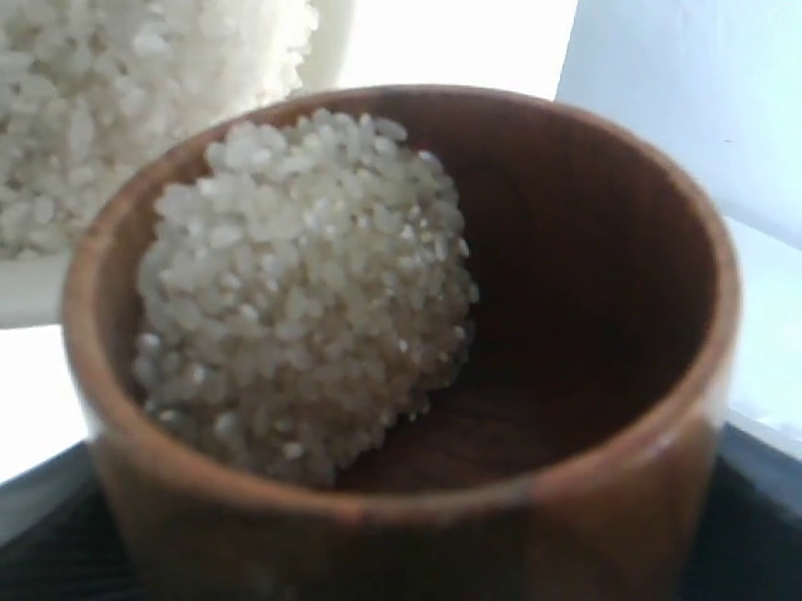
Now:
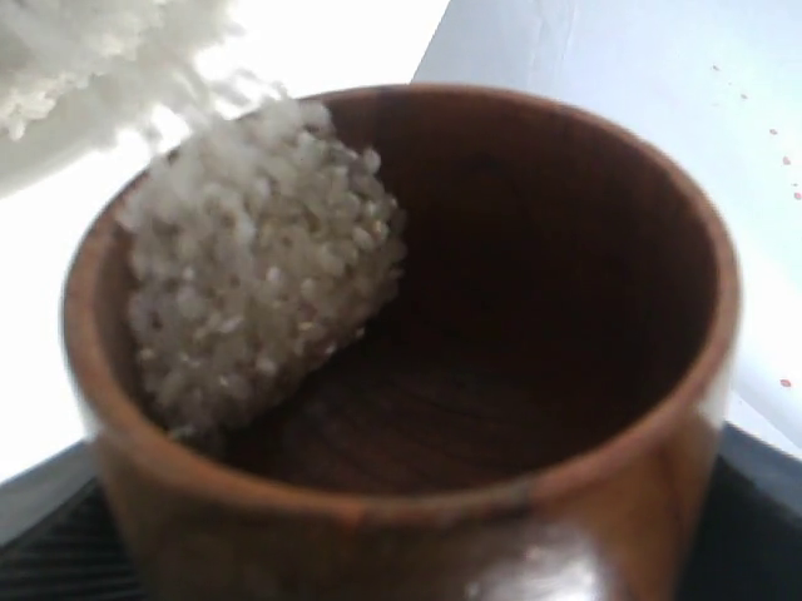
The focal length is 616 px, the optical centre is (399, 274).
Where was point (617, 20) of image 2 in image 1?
out of view
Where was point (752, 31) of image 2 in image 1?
out of view
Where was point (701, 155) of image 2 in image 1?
out of view
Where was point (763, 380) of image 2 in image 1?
out of view
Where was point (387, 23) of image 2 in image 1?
[516, 51]
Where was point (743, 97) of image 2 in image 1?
out of view
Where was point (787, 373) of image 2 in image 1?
out of view
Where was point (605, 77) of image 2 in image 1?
[775, 43]
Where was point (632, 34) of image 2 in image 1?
out of view
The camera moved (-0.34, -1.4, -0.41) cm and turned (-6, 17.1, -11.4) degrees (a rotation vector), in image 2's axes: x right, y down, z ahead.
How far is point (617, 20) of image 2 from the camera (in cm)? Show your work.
Match in image 1: out of view, so can't triangulate
Depth ≈ 48.3 cm
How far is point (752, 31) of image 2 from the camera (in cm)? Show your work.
Match in image 1: out of view, so can't triangulate
Depth ≈ 46.1 cm
